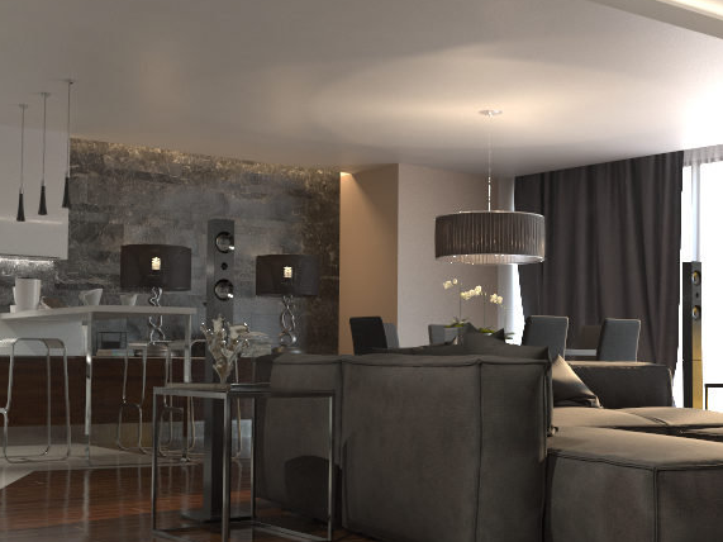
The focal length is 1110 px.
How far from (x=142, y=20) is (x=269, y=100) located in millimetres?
1899

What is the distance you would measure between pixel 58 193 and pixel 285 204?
2366 millimetres

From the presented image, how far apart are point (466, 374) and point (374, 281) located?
23.2 feet

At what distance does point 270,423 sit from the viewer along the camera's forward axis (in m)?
4.95

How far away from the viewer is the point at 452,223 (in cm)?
787

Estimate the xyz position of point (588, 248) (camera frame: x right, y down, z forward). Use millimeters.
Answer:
(2163, -211, 10552)

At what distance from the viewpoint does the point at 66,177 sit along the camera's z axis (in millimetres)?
7405

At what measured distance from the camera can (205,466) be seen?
472 cm

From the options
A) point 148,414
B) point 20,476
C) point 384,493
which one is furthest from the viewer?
point 148,414

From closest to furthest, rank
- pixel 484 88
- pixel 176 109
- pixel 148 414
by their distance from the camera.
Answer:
pixel 484 88 < pixel 176 109 < pixel 148 414

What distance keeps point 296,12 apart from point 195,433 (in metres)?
4.49

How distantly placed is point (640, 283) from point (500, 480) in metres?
7.05

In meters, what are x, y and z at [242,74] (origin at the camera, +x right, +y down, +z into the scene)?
(-0.76, -1.26, 7.22)

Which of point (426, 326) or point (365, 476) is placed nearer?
point (365, 476)

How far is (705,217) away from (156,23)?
5.64 metres

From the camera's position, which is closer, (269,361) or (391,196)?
(269,361)

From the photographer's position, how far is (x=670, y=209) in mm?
9894

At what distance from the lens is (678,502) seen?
10.2 feet

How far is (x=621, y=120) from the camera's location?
8.42 metres

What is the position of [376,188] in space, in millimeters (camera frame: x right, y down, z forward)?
(149, -787, 10618)

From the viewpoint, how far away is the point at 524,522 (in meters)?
3.45

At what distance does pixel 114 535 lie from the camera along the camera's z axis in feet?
14.0

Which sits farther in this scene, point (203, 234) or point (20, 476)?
point (203, 234)
